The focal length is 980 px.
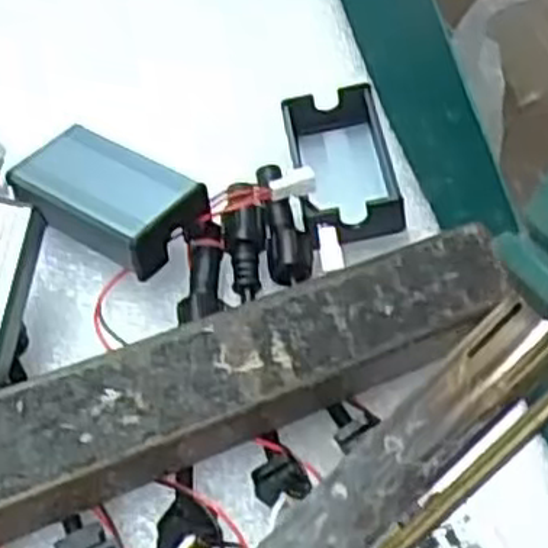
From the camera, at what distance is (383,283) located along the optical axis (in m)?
0.259

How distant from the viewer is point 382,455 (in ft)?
0.505

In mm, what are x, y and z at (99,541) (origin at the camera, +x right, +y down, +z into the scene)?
(-38, 58, 215)

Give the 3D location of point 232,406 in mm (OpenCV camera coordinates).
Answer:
(-10, 30, 228)

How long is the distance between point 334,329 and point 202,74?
0.173 m

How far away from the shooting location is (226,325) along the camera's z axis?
0.794ft

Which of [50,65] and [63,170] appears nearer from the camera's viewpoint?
[63,170]

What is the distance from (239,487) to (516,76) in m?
0.730

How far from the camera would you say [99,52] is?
0.375m

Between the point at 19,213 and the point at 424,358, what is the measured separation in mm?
110

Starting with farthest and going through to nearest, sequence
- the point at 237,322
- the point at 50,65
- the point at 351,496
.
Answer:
the point at 50,65, the point at 237,322, the point at 351,496

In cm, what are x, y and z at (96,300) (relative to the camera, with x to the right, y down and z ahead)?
(-4.8, 0.7, 26.6)

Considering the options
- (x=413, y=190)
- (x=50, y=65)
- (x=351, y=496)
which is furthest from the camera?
(x=50, y=65)

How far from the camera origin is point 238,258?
0.893ft

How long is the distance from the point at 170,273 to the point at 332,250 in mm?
47

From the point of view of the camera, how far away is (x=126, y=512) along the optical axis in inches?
9.12

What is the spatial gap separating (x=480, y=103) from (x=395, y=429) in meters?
0.609

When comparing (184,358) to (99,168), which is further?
(99,168)

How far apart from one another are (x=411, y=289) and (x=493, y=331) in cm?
10.7

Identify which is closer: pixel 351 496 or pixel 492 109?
pixel 351 496

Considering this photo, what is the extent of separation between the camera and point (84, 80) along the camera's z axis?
383 millimetres

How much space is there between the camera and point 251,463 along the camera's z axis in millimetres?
239

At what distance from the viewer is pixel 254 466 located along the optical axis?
9.42 inches
